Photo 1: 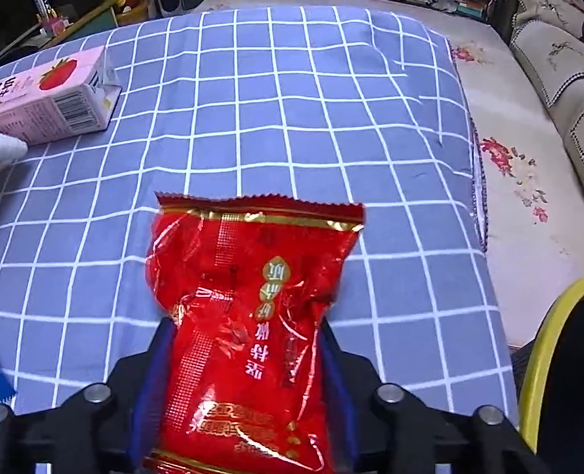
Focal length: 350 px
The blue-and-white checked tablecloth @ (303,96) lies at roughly 19.7 cm from the camera.
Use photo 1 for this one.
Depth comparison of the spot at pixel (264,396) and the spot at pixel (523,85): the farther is the spot at pixel (523,85).
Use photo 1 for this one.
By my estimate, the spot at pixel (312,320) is 11.0 cm from the camera.
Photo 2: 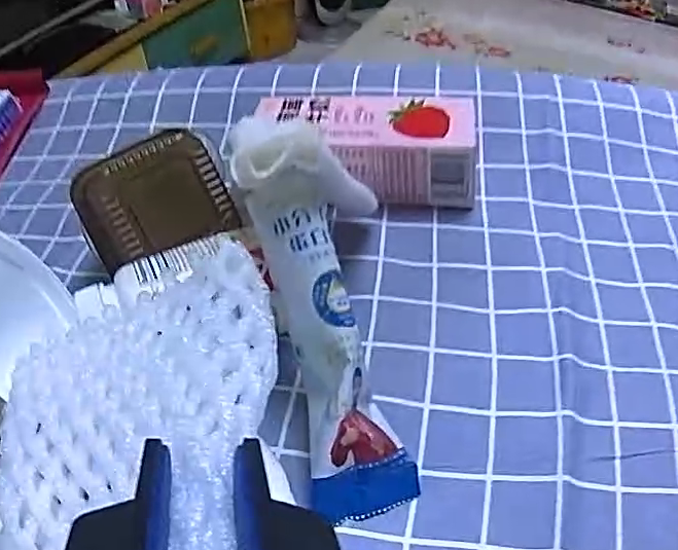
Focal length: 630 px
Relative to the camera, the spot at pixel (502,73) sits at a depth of 38.8 cm.
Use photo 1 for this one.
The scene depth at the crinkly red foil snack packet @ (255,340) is 10.6 cm.
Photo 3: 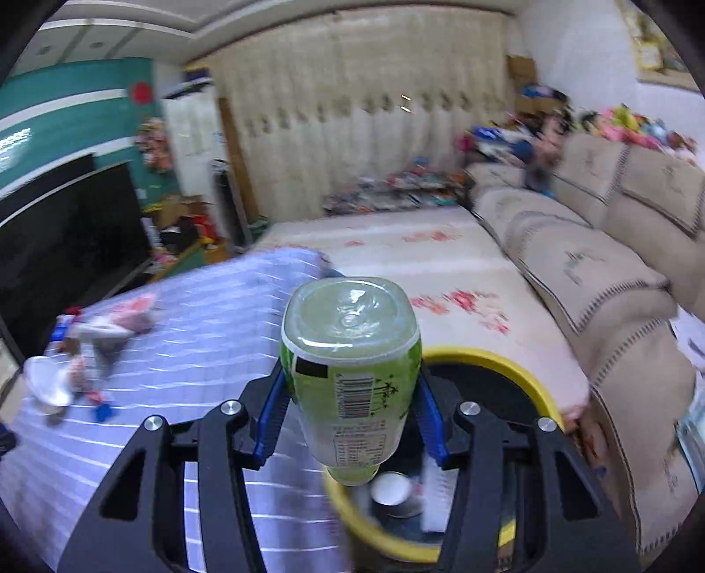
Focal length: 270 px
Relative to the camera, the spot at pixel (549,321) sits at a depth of 88.0 cm.
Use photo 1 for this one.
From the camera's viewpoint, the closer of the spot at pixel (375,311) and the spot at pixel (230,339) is the spot at pixel (230,339).
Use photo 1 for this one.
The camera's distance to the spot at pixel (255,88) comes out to 20.2 cm.
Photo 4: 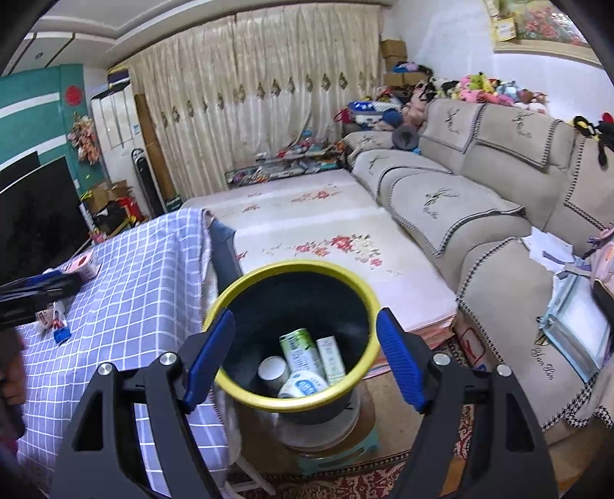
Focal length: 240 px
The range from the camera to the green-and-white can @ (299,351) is 38.7 cm.
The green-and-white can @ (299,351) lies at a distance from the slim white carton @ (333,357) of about 5.9 cm.
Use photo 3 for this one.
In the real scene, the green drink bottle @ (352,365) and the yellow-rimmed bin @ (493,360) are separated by 25.2 cm, point to point.
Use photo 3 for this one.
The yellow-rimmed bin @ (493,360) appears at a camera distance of 26.9 cm.
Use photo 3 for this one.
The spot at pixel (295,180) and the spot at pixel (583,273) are 260.2 cm apart.
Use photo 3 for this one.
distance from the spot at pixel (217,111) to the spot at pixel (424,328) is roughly 256.4 cm
